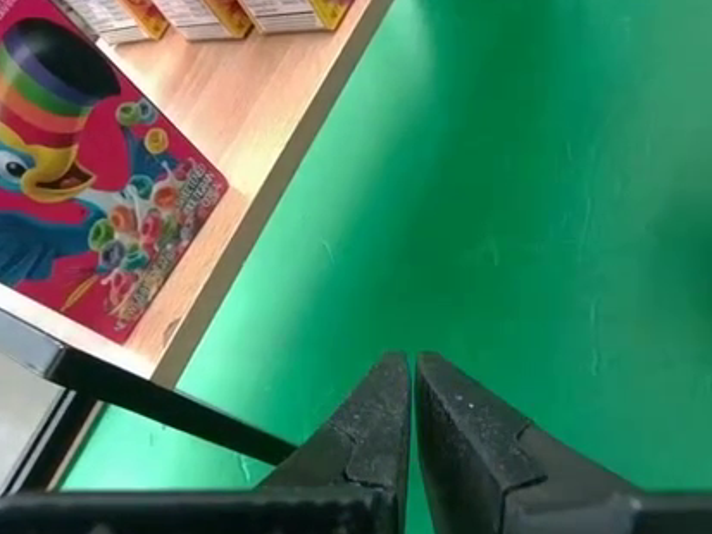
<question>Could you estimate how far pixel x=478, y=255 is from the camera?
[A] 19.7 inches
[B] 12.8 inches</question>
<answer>B</answer>
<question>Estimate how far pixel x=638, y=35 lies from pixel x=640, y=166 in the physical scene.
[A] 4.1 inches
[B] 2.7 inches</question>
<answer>A</answer>
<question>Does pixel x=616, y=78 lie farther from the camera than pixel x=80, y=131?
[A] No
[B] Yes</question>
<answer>B</answer>
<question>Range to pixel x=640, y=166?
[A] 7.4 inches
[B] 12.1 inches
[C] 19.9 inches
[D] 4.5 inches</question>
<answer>B</answer>
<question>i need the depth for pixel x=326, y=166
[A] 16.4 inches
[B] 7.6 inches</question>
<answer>A</answer>
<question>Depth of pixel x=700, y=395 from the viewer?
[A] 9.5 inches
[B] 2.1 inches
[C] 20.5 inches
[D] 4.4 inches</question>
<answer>A</answer>
